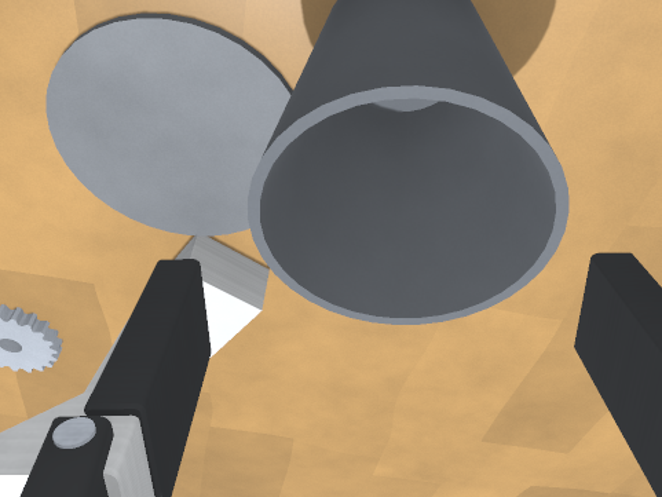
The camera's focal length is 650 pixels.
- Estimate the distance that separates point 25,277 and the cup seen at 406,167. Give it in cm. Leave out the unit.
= 21.1
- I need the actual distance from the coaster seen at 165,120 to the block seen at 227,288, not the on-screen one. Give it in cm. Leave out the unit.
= 7.8
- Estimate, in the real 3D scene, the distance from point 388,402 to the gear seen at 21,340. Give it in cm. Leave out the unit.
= 20.7
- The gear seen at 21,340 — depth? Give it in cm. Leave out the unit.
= 35.1
